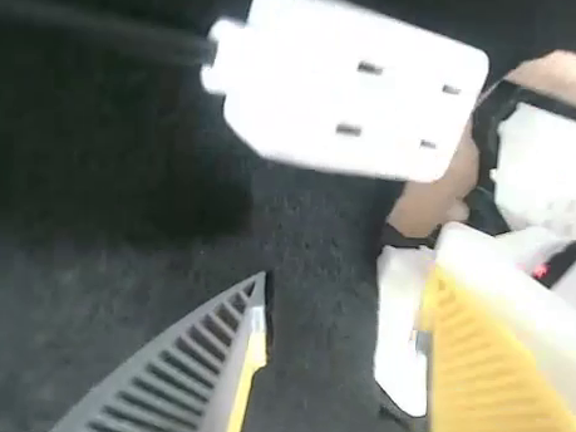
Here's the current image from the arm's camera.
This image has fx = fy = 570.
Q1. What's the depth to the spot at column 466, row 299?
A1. 12.0 cm

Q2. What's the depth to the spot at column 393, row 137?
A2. 13.8 cm

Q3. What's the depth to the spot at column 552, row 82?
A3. 16.2 cm

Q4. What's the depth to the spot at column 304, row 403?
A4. 17.8 cm

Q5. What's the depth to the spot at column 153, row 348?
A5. 10.3 cm

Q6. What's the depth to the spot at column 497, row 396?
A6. 9.1 cm

